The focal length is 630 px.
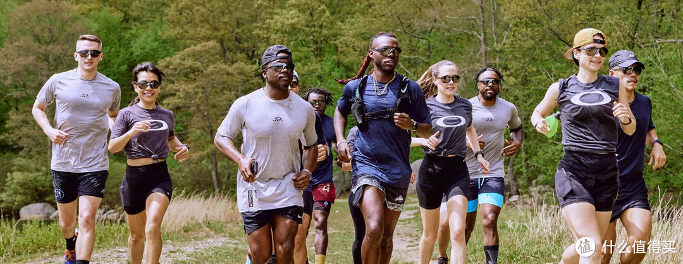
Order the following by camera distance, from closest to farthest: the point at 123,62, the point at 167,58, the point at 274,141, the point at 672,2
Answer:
1. the point at 274,141
2. the point at 672,2
3. the point at 167,58
4. the point at 123,62

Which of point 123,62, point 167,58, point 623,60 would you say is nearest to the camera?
point 623,60

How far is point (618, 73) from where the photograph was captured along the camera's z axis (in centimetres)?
611

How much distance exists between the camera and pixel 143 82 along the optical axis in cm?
667

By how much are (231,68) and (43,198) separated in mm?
12133

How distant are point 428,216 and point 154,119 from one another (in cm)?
312

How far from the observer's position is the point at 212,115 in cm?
3284

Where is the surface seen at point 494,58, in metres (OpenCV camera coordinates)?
(7.53, -3.61, 30.83)

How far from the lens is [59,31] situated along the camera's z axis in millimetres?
35531

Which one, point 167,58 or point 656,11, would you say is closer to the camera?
point 656,11

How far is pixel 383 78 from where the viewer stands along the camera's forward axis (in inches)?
230

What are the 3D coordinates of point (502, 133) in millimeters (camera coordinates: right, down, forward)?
(2029, 24, 7887)

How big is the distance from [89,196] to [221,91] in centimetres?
2750

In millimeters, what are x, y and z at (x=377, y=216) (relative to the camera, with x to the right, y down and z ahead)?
(324, 748, 5566)

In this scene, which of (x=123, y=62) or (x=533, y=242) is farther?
(x=123, y=62)

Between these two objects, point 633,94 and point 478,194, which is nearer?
point 633,94

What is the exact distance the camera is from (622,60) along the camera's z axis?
611 cm

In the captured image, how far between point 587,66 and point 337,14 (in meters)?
36.1

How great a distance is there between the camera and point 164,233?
1292 centimetres

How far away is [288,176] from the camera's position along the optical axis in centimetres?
512

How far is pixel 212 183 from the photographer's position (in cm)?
3378

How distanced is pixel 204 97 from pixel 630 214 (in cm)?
2771

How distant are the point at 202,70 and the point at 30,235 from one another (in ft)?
72.0
